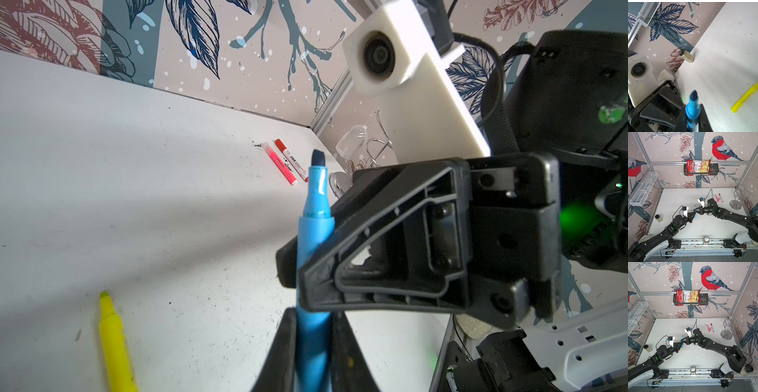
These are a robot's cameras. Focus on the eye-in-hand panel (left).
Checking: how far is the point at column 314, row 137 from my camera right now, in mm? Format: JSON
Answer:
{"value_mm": 827}
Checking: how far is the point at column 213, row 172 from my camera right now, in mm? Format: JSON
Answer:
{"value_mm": 405}
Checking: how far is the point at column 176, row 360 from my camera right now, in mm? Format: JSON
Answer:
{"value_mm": 210}
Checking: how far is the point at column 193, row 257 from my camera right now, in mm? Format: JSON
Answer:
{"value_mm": 284}
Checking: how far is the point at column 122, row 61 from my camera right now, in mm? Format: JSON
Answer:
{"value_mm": 442}
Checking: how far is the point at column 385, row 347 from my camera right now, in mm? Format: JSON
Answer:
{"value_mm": 366}
